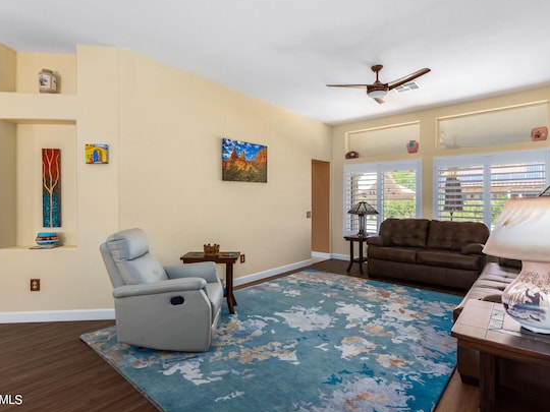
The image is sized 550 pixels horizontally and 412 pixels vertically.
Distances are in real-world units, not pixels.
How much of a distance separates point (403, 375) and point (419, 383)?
0.36ft

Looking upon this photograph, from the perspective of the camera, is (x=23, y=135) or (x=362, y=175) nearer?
(x=23, y=135)

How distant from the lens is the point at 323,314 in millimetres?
3315

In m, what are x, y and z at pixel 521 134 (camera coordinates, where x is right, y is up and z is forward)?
(3.85, 1.11, 4.55)

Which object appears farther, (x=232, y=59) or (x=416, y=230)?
(x=416, y=230)

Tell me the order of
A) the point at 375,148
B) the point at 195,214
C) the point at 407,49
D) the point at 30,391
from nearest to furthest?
the point at 30,391 < the point at 407,49 < the point at 195,214 < the point at 375,148

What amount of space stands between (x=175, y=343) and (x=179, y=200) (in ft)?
6.21

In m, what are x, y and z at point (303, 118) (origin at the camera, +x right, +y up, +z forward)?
(0.55, 1.73, 5.79)

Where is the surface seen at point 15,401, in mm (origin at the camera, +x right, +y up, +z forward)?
(-1662, -1252, 1918)

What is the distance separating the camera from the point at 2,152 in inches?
125

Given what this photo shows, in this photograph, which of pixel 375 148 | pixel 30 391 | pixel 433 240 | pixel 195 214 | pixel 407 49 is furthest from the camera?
pixel 375 148

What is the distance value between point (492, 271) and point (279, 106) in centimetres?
397

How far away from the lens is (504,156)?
15.0ft

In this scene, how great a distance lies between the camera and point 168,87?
146 inches

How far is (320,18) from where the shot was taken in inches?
105

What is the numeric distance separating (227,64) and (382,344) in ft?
11.4

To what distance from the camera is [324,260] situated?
642 cm

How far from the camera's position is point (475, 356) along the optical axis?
1998 millimetres

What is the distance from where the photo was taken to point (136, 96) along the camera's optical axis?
135 inches

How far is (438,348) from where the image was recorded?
2.56 metres

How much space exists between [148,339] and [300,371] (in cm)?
127

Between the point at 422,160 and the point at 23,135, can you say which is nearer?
the point at 23,135

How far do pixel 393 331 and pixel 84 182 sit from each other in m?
3.59
